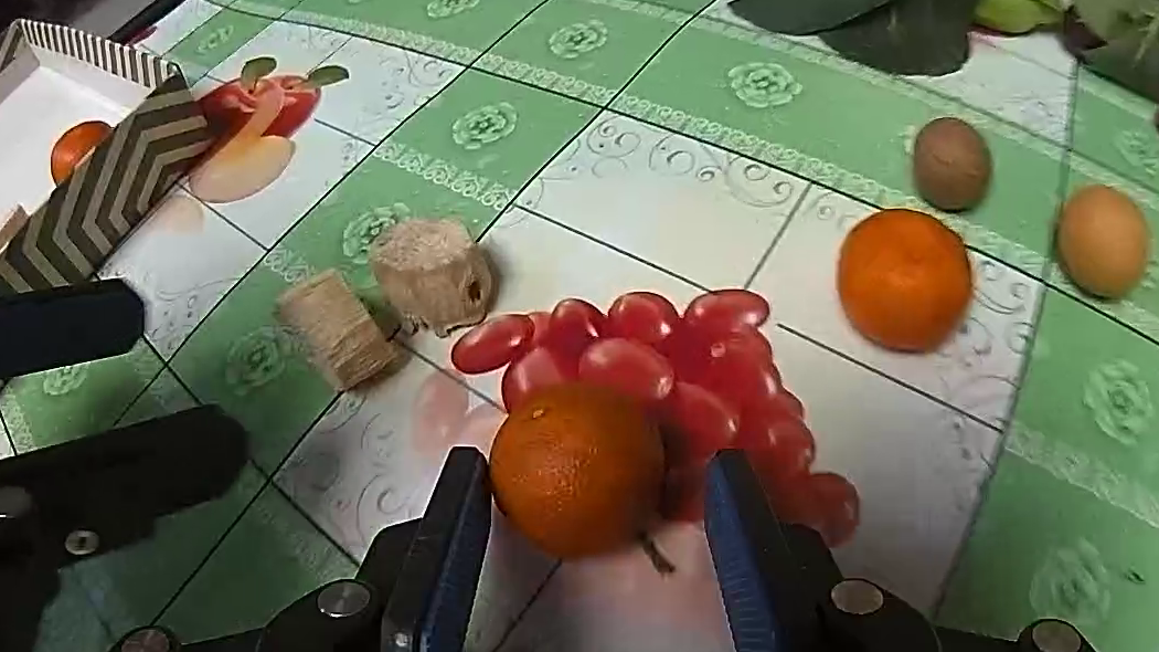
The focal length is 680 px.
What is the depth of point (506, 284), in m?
0.17
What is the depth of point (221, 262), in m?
0.19
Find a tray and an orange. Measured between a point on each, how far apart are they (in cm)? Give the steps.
Tray: pixel (123, 176), depth ≈ 19.6 cm
Orange: pixel (576, 468), depth ≈ 10.5 cm
Gap in the image plane ≈ 17.5 cm
Depth gap = 19.6 - 10.5 = 9.1 cm
Straight-line distance = sqrt(gap in the image plane^2 + depth gap^2) = sqrt(17.5^2 + 9.1^2) = 19.7 cm
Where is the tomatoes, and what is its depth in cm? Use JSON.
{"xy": [669, 357], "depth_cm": 14.9}
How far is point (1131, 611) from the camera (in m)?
0.10
